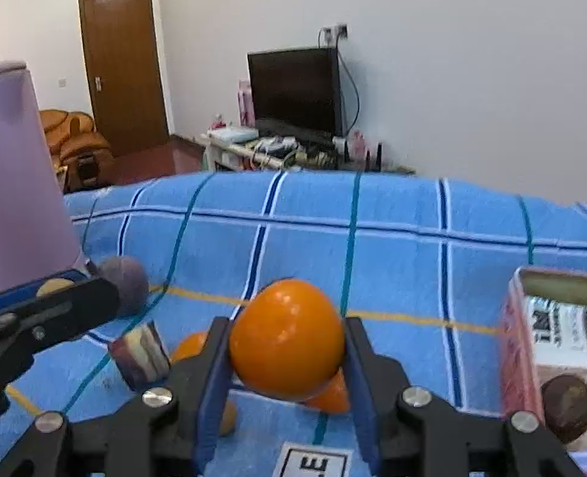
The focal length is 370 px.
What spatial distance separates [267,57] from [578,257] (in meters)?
2.007

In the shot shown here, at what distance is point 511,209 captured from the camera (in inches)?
11.06

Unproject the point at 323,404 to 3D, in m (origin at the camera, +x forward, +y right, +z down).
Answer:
(0.184, 0.016, 0.089)

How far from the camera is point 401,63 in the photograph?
1.405 meters

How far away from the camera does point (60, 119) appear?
122.94 inches

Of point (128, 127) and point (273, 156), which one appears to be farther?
point (128, 127)

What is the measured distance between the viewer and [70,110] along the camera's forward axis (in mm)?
3486

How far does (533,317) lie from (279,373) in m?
0.223

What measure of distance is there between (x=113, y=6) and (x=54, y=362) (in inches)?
180.43

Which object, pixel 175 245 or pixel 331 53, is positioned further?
pixel 331 53

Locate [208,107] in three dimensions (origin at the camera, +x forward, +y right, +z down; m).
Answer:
(3.216, -0.789, -1.215)

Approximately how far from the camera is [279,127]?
2.061 m

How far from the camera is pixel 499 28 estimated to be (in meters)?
0.988

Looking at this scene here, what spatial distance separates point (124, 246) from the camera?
350 millimetres

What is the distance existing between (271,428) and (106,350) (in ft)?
0.448

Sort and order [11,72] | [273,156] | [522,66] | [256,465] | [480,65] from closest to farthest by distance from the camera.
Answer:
1. [256,465]
2. [11,72]
3. [522,66]
4. [480,65]
5. [273,156]

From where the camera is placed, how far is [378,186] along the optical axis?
0.323 metres

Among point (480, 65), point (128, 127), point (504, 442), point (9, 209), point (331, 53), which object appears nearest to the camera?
point (504, 442)

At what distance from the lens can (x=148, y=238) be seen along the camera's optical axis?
13.48 inches

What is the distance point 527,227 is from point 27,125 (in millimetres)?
450

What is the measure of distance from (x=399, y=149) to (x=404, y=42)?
486 mm

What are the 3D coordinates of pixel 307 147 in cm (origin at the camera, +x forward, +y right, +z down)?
(177.8, 6.9, -44.7)

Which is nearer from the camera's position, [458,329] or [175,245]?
[458,329]
